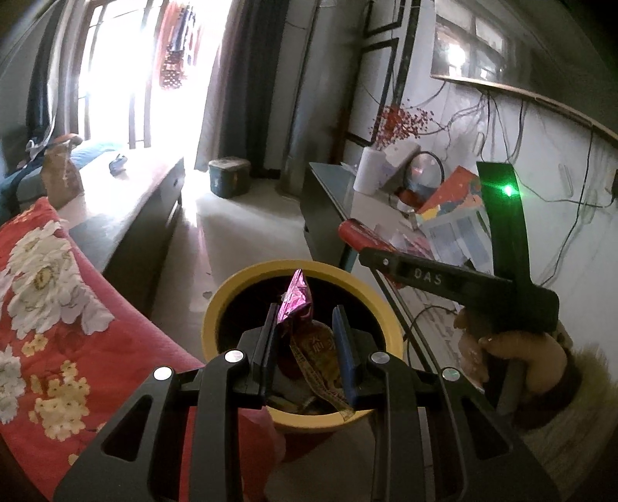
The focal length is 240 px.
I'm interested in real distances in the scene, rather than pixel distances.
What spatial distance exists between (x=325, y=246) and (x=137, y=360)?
0.856m

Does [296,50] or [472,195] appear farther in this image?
[296,50]

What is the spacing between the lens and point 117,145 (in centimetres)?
141.9

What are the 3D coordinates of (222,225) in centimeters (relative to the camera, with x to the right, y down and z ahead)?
(-51.9, -17.1, 137.5)

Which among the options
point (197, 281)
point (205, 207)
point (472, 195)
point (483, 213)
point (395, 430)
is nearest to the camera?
point (395, 430)

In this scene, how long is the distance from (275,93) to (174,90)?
141.6 cm

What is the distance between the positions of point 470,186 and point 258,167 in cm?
169.1

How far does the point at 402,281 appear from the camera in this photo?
0.502 feet

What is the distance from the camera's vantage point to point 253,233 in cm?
135.9

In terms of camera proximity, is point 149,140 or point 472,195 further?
point 149,140

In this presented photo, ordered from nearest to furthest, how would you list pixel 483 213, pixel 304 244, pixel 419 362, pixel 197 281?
pixel 419 362
pixel 483 213
pixel 197 281
pixel 304 244

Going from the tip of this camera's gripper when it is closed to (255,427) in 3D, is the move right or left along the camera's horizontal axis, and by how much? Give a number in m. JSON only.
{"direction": "left", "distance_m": 0.039}

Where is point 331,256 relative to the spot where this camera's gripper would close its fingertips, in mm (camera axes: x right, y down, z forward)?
(92, -21, 760)

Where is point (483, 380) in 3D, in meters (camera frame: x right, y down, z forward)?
(0.132, 0.096, 0.123)

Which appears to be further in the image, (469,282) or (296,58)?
(296,58)

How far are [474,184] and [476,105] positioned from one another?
312mm

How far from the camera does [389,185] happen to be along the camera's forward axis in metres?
1.013

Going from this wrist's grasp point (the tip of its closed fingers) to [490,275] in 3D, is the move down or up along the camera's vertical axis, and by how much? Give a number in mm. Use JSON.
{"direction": "up", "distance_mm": 22}

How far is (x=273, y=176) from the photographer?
6.624 feet

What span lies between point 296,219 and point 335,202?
0.727m

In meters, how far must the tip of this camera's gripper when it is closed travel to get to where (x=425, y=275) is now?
0.078

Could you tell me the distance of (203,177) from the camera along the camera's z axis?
71.96 inches

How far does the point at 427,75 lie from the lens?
0.774m

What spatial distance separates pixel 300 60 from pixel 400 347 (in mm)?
1932

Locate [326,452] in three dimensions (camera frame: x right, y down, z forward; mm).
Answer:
(49, 524, 460)

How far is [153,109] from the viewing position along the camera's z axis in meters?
1.609

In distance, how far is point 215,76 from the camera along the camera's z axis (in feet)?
4.331
